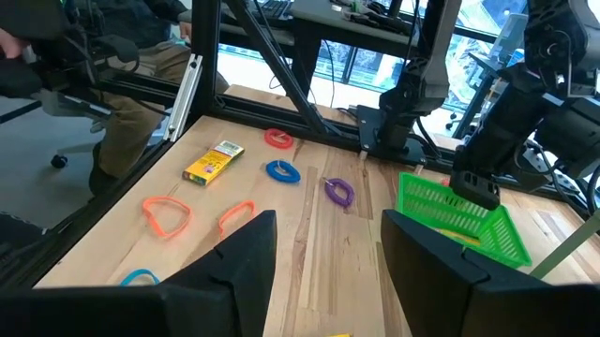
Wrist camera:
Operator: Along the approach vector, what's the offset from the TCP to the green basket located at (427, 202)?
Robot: approximately 30.2 cm
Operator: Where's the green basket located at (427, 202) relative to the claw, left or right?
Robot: right
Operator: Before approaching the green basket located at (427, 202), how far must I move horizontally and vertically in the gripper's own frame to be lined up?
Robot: 16.8 cm to the right, 14.8 cm down
